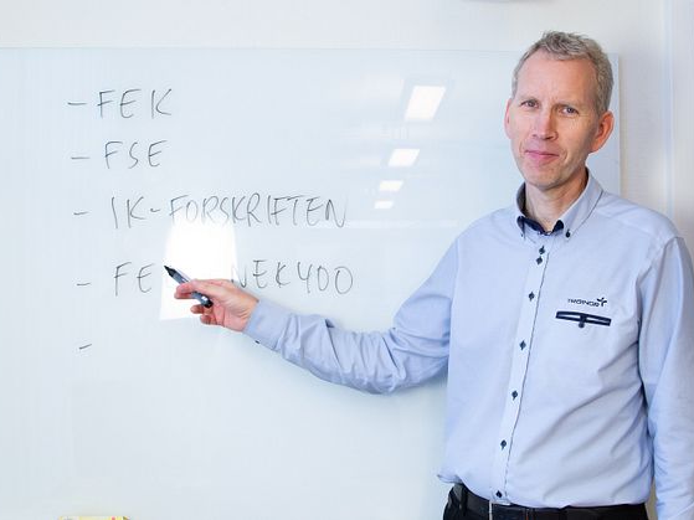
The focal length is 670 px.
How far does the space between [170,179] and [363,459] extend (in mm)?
785

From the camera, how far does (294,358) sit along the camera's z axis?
56.9 inches

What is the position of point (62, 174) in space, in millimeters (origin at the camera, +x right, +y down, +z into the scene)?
(-653, -197, 1519)

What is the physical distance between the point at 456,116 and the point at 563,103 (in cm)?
35

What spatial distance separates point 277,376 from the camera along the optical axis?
60.7 inches

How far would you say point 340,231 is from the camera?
5.10 feet

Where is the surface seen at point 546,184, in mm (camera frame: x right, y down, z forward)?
(377, -143, 1276)

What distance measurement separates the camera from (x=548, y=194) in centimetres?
131

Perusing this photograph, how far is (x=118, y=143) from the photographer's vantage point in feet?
5.01

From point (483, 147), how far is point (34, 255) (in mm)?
1072

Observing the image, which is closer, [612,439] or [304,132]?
[612,439]

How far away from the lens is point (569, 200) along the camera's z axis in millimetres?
1327

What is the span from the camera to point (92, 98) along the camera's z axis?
1525 mm

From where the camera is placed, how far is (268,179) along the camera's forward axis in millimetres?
1545

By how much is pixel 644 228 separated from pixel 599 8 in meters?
0.63

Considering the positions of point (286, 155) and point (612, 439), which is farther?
point (286, 155)

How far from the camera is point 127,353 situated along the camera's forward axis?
4.99 ft

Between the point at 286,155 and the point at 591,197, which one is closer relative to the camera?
the point at 591,197

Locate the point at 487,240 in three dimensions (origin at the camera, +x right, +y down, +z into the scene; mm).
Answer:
(292, -41, 1403)

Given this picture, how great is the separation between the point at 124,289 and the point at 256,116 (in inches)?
19.8

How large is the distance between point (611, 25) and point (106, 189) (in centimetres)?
125
